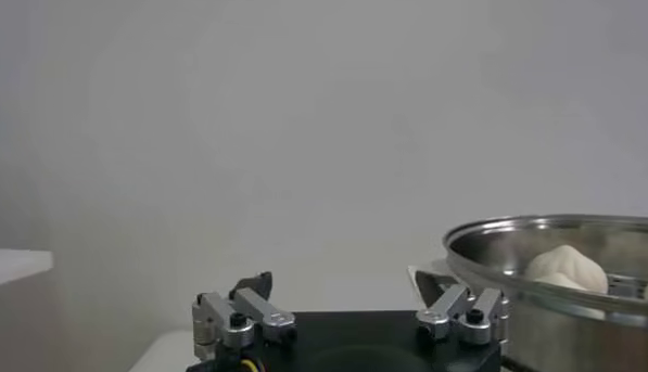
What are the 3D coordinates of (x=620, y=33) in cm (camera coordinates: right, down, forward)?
(52.7, -27.2, 63.1)

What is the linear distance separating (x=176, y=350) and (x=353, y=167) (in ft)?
1.470

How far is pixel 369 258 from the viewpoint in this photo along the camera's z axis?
68.1 cm

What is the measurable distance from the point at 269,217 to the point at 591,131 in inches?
24.36

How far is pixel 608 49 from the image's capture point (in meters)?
0.634

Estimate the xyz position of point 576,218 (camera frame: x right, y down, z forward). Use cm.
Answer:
(31.1, 4.0, 43.2)

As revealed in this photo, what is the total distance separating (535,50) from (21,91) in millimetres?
934

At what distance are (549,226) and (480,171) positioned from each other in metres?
0.239

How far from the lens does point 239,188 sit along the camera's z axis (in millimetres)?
669

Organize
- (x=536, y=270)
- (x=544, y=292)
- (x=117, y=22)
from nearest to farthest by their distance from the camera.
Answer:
(x=544, y=292)
(x=536, y=270)
(x=117, y=22)

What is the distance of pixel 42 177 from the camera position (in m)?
0.669

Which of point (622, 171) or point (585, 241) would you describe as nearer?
point (585, 241)

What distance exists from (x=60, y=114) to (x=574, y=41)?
94.2 centimetres

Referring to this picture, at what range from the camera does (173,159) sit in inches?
26.12

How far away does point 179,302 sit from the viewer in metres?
0.695

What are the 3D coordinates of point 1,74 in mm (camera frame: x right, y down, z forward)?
(-583, -202, 648)

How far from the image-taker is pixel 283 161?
66.2 cm

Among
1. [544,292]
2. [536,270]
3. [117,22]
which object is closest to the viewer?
[544,292]

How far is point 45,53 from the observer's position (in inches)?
25.34

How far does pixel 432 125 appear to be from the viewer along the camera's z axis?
0.654 m

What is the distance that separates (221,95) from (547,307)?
0.587 m

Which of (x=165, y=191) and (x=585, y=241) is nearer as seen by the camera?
(x=585, y=241)

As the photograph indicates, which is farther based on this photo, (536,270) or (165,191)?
(165,191)
